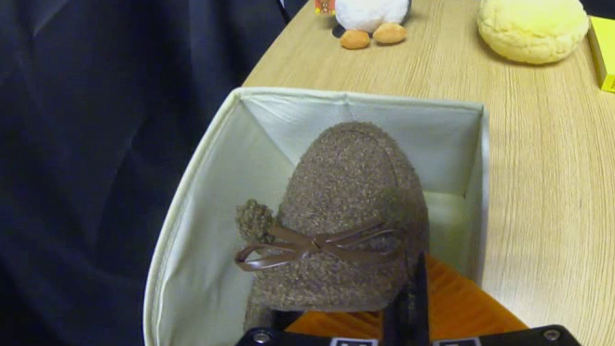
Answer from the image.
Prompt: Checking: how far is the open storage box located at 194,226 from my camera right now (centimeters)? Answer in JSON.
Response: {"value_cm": 22.0}

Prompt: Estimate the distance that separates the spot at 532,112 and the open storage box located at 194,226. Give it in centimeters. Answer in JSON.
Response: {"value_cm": 39.1}

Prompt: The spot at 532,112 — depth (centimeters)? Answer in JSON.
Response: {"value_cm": 29.4}

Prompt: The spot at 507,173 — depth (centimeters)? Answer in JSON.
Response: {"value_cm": 27.7}

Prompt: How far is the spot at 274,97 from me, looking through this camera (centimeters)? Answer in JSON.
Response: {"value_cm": 22.6}

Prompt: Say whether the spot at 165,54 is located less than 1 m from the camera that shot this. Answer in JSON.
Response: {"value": true}

